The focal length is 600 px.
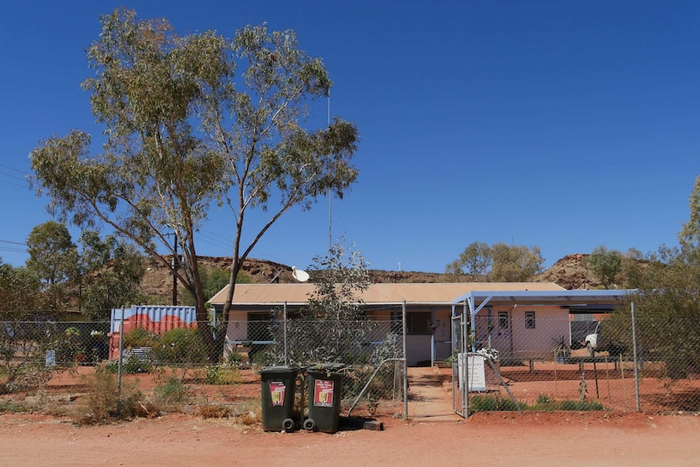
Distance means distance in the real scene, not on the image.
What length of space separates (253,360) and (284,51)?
9676 mm

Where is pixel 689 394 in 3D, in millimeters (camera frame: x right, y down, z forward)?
(6547, 3098, 11624)

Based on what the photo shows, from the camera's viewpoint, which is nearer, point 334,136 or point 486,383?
point 486,383

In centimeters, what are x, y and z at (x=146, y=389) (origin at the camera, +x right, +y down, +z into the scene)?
(-445, 342, 1326)

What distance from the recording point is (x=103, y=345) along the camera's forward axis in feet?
77.2

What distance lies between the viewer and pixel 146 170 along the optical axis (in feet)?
62.2

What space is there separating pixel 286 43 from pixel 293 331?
1106cm

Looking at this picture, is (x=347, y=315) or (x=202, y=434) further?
(x=347, y=315)

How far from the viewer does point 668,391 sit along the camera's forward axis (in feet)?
38.3

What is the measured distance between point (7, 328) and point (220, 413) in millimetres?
5592

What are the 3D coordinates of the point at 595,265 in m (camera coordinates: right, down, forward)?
(23.49, 3.06, 57.70)

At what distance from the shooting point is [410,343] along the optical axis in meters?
24.2

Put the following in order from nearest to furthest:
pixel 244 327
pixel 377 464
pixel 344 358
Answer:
pixel 377 464, pixel 344 358, pixel 244 327

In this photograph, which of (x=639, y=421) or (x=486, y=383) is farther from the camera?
(x=486, y=383)

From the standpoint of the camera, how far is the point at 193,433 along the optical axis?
30.7 ft

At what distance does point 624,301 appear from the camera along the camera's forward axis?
41.6ft

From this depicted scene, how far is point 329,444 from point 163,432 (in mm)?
2691

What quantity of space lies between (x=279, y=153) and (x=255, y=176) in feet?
3.45

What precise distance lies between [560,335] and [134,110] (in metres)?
18.2

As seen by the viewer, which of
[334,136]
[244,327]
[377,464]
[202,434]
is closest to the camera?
[377,464]

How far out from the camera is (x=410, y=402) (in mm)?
12418

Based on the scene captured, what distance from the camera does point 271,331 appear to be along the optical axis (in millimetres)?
12119

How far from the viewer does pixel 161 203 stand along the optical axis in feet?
65.3
